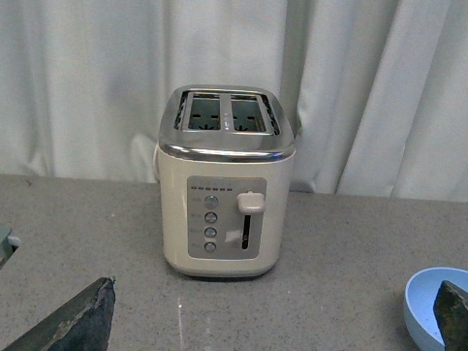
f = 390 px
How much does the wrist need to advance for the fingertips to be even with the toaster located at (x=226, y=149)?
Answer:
29.8 centimetres
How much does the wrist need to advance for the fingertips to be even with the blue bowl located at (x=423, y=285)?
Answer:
27.3 centimetres
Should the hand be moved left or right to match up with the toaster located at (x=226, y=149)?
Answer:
left
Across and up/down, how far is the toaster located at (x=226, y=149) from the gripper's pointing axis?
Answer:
1.9 centimetres to the left, then 6.7 centimetres down
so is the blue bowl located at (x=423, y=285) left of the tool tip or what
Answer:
no
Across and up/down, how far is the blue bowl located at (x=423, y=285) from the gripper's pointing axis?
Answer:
21.1 centimetres to the right, then 22.4 centimetres down
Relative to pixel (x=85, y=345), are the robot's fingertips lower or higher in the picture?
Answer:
higher
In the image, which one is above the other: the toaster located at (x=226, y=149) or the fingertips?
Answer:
the toaster located at (x=226, y=149)
